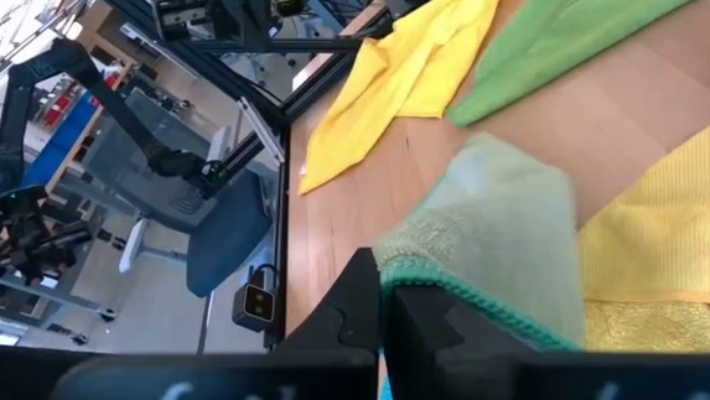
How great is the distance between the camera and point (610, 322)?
0.261 m

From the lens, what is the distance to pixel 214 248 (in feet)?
5.801

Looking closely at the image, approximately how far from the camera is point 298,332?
0.205ft

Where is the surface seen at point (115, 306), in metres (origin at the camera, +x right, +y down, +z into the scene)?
(-2.317, 1.030, 3.816)

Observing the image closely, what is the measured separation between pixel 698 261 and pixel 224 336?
7.602 ft

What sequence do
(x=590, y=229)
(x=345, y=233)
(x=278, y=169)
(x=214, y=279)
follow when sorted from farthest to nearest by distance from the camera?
1. (x=214, y=279)
2. (x=278, y=169)
3. (x=345, y=233)
4. (x=590, y=229)

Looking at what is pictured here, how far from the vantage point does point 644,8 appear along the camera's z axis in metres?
0.360

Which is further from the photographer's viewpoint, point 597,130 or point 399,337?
point 597,130

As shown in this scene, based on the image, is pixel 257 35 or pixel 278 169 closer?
pixel 257 35

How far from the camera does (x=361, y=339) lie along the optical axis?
6.0 cm

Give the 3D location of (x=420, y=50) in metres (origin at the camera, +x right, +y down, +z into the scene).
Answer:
(0.093, -0.214, 0.578)

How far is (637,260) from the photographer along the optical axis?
0.265 m

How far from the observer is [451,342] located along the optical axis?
0.198 feet

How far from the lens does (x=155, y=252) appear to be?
1.802 meters

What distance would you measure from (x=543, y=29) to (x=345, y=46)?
1.299ft

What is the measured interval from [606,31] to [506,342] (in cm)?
41.8

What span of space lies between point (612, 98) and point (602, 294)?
0.175 meters

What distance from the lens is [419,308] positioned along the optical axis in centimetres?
7.2

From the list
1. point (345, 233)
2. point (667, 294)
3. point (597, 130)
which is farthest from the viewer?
point (345, 233)

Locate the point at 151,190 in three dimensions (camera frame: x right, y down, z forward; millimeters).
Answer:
(-981, -48, 1915)

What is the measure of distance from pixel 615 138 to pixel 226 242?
5.270 feet

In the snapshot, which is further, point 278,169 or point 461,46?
point 278,169

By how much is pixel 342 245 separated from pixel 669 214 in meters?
0.329
